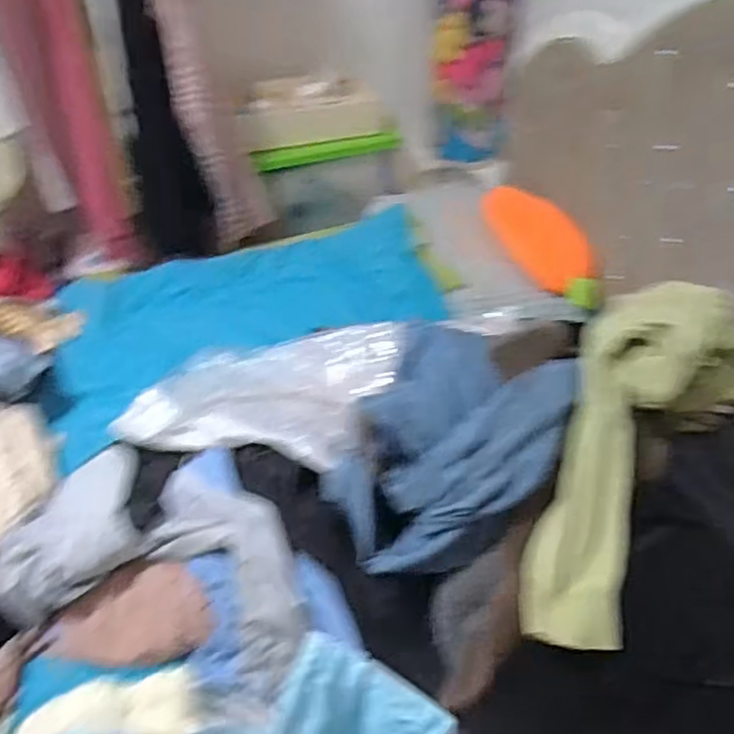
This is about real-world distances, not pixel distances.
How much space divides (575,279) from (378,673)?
127.4 centimetres

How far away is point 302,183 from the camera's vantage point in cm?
188.3

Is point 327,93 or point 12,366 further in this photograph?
point 327,93

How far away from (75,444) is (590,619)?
3.129 ft

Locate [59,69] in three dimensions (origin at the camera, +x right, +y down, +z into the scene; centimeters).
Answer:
(-67.6, -65.3, 144.7)

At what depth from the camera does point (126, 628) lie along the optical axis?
93.6cm

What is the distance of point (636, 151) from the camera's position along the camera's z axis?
1.335m

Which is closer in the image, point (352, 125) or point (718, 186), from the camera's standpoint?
point (718, 186)

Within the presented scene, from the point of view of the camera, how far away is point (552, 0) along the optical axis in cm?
173.0

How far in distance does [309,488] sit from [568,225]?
3.147 feet

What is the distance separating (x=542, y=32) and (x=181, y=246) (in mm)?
1133

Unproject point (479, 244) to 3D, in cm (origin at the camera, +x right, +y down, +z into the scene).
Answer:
(29.5, -32.1, 172.2)

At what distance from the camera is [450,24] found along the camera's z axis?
1907 millimetres

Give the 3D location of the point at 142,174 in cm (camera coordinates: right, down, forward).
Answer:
(-54.4, -46.6, 159.4)

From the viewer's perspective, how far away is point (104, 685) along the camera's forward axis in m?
0.842

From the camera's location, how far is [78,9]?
53.18 inches

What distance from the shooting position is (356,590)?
819 mm

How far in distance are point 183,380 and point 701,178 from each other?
1019 millimetres

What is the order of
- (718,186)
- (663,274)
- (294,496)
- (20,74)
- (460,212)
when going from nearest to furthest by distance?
(294,496) → (718,186) → (663,274) → (20,74) → (460,212)

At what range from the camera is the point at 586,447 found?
2.578 feet

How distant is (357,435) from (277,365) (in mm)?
285

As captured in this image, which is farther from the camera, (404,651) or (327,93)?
(327,93)

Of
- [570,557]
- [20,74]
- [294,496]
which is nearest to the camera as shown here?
[570,557]
